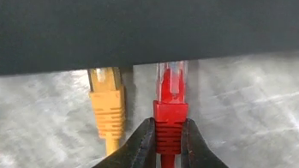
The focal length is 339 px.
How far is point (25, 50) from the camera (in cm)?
12.8
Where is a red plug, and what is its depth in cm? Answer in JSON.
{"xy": [173, 106], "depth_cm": 13.7}
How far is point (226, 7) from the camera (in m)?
0.123
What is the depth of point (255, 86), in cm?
15.1
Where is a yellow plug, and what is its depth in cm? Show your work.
Pixel: (107, 100)
Edge pixels: (94, 112), (125, 110)
Apparent size = √((125 - 94)² + (112 - 110)²) = 31 px
Actual size ≈ 1.3 cm
Distance = focal length × actual size / apparent size = 339 × 1.3 / 31 = 14.2 cm
